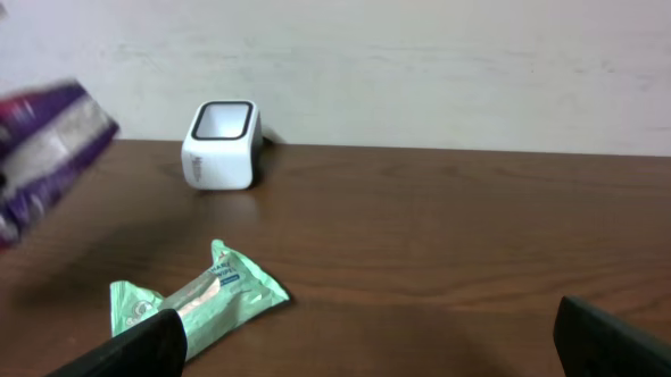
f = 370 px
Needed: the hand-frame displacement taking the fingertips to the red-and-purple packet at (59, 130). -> Left 21.7 centimeters, up 1.0 centimeters and forward 18.7 centimeters.
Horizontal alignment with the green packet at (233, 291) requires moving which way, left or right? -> Left.
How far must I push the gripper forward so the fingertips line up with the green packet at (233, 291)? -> 15.1 centimeters.
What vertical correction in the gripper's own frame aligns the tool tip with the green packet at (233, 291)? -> Down 10.3 centimeters.
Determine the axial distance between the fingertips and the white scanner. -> 37.2 centimeters.
